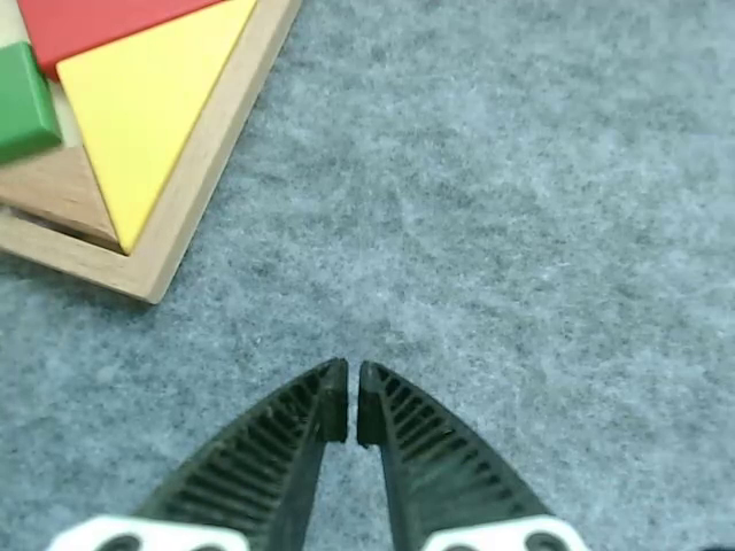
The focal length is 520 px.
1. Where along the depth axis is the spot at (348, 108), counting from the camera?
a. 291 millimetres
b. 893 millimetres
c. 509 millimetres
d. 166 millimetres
d. 166 millimetres
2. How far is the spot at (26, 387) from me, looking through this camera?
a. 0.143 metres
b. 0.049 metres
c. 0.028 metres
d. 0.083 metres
a. 0.143 metres
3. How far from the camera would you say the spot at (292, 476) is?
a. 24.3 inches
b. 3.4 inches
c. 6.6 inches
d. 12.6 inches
b. 3.4 inches
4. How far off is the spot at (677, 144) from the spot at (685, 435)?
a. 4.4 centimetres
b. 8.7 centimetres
b. 8.7 centimetres
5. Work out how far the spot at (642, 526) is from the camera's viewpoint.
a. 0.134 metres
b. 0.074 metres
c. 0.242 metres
a. 0.134 metres
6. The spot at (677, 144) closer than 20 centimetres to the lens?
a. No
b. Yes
b. Yes
